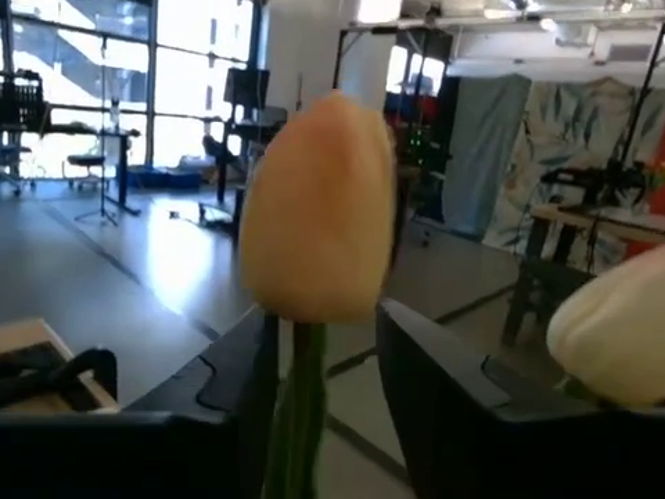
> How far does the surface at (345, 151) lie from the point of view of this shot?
0.09 m or so.
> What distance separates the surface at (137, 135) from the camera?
About 4.65 m.
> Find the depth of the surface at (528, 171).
About 4.33 m from the camera.
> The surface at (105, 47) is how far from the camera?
Roughly 4.44 m from the viewpoint.
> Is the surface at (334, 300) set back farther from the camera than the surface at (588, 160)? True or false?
false
